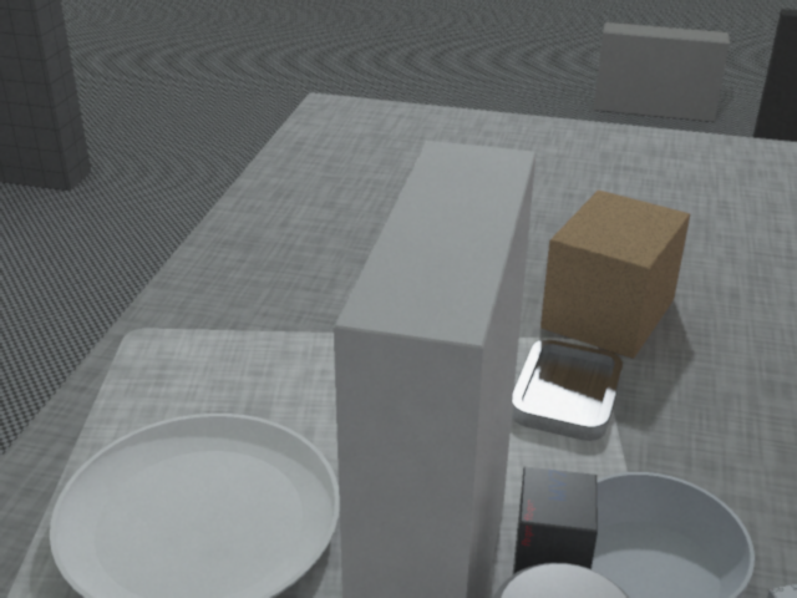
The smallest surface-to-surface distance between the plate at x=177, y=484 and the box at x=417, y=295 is 3.8 cm.
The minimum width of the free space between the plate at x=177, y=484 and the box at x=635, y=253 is 23.6 cm.
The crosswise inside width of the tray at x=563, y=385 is 5.6 cm.
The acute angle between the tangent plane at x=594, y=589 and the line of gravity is 90 degrees.
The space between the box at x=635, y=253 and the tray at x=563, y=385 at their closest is 1.9 cm.
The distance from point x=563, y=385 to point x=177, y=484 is 28.6 cm.
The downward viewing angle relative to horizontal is 34 degrees.
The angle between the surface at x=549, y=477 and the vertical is 90 degrees.
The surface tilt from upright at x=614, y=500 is 23 degrees.
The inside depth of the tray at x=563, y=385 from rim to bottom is 0.8 cm.
